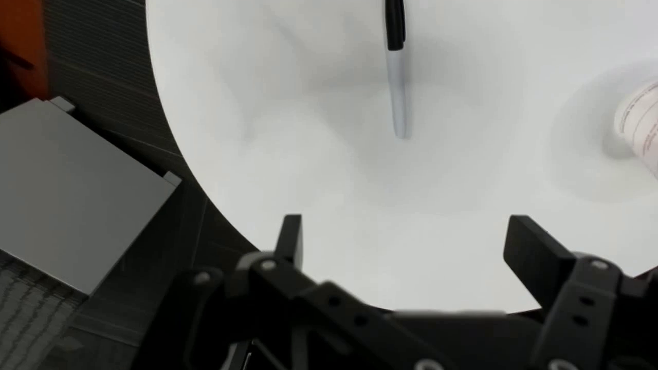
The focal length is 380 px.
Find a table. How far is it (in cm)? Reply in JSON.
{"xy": [462, 164], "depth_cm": 39.2}
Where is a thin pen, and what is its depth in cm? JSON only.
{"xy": [397, 82], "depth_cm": 34.6}
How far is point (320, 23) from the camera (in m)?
0.332
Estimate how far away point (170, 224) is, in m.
1.473
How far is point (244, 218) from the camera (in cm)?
47.8
